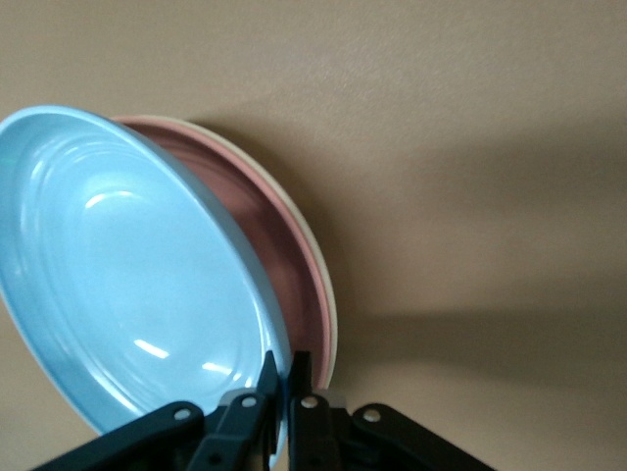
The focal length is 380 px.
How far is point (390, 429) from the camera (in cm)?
10.3
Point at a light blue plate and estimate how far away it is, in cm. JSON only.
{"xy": [140, 298], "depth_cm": 19.6}
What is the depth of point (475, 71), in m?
0.150
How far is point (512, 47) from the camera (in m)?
0.144
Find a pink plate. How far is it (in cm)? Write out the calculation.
Location: (279, 235)
Opposite edges: (172, 119), (336, 336)
Apparent size = sqrt((336 - 172)**2 + (336 - 119)**2) = 272 px
Physical size ~ 13.2 cm
Depth = focal length * physical size / apparent size = 380 * 13.2 / 272 = 18.4 cm
